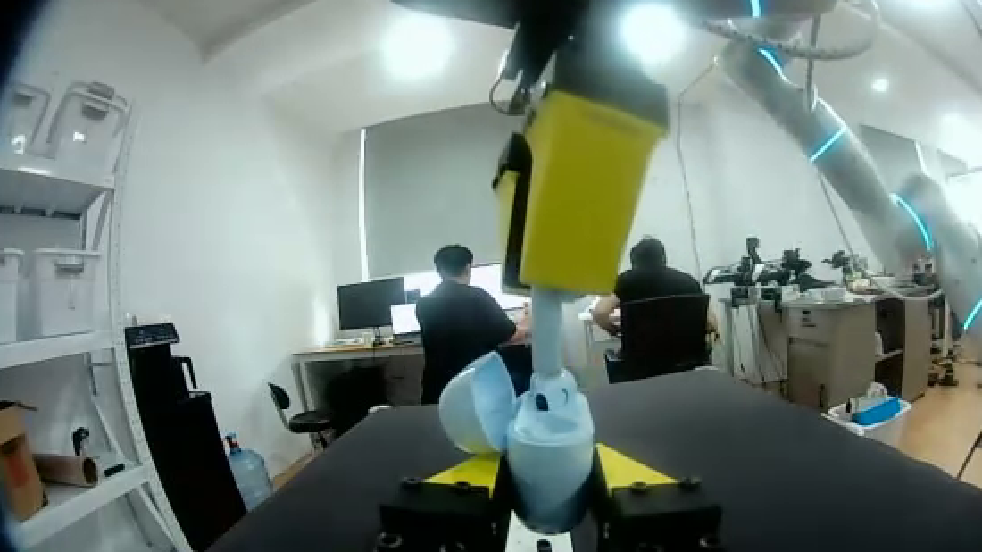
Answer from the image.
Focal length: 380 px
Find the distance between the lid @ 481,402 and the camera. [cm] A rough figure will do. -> It's 10 cm away.
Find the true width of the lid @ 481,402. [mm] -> About 24 mm, judging by the image.
